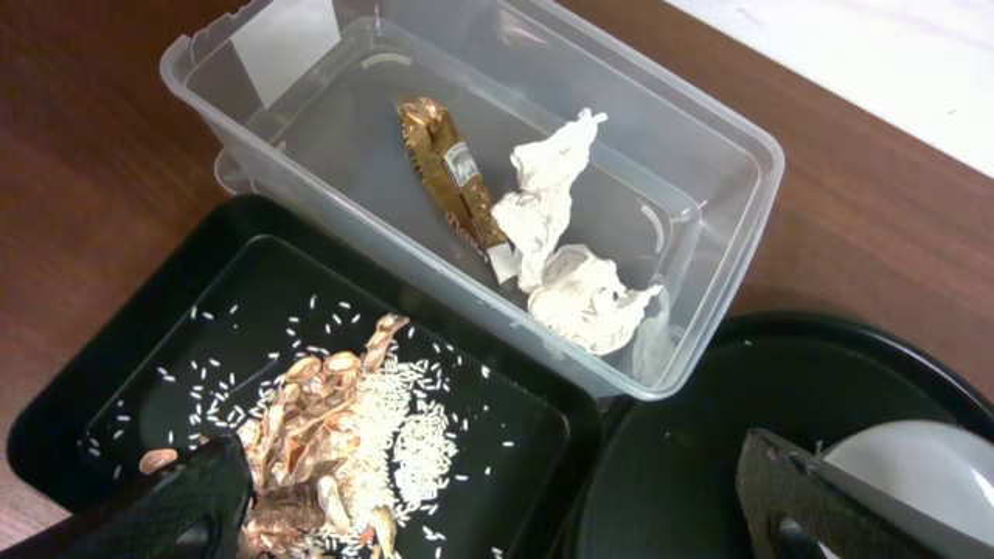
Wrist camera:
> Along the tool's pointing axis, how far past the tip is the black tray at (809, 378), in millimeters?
225 millimeters.
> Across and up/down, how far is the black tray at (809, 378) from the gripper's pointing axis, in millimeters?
Right 227 millimeters, down 152 millimeters.
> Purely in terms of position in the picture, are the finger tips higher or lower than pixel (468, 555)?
Higher.
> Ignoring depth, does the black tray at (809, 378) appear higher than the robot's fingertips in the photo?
Yes.
